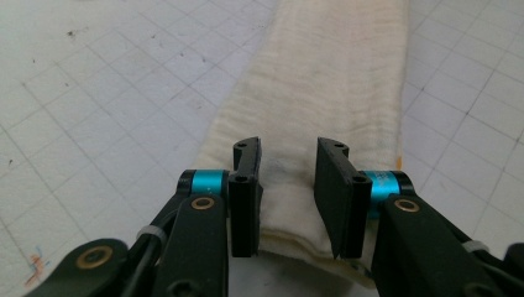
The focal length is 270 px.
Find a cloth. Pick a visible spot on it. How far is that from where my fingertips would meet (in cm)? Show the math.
Where the fingertips would meet: pixel (285, 166), depth ≈ 11.4 cm
Cloth: pixel (320, 83), depth ≈ 13.6 cm
Ahead = object depth - fingertip depth = 13.6 - 11.4 = 2.2 cm
Right of the fingertips ≈ 2.0 cm
Down from the fingertips ≈ -4.0 cm
Distance = √(ahead² + right² + down²) = √(2.2² + 2.0² + (-4.0)²) = 5.0 cm
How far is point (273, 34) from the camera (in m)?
0.155
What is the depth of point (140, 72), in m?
0.149
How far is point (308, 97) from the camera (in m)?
0.130
